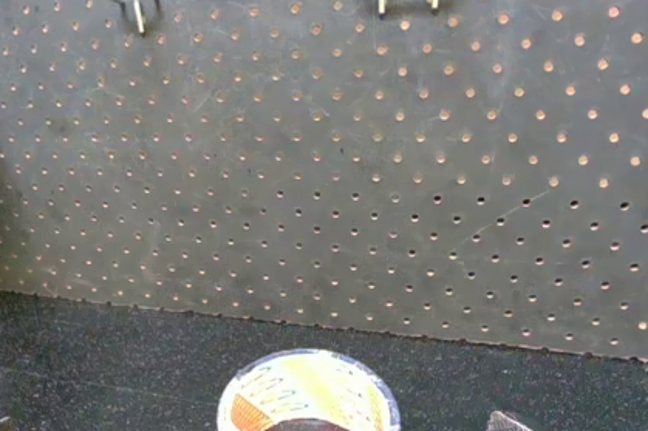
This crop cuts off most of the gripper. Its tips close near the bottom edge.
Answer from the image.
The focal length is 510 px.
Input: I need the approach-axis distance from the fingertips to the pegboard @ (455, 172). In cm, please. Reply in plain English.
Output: Around 23.4 cm forward.
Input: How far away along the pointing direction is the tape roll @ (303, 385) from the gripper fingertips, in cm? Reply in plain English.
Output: 15.3 cm in the pointing direction.
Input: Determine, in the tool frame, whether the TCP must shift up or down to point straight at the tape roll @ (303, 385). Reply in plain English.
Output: Shift down.
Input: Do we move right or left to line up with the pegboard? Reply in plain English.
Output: Going by the photo, right.
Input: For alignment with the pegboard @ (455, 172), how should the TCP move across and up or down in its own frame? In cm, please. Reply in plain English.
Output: Go 12.2 cm to the right and 2.3 cm down.
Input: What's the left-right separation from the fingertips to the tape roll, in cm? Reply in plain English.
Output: My estimate is 2.7 cm to the right.
